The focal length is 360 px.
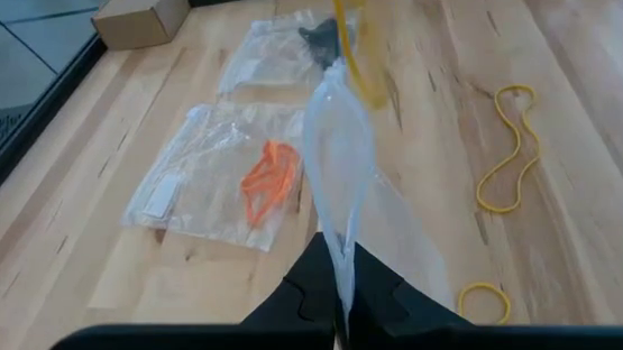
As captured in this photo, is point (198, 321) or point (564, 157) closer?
point (198, 321)

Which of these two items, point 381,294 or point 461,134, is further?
point 461,134

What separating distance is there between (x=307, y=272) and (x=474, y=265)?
20.4cm

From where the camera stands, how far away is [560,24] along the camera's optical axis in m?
0.40

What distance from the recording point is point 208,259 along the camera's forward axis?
0.920 ft

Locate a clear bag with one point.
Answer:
[347,176]

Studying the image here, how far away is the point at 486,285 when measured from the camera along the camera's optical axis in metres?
0.23

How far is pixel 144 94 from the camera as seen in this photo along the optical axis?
1.486ft

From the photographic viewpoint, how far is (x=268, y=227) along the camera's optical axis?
0.29m

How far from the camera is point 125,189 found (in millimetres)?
348

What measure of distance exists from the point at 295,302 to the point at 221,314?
0.21 meters

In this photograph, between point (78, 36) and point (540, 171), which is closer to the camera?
point (540, 171)

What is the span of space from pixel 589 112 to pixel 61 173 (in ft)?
1.68

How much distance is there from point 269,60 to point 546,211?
328 millimetres

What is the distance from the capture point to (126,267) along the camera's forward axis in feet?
0.94

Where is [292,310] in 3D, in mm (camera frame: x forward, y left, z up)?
(61, 3, -23)

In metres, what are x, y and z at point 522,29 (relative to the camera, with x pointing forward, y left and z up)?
(0.404, -0.227, 0.157)

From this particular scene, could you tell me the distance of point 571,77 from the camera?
34.3 centimetres
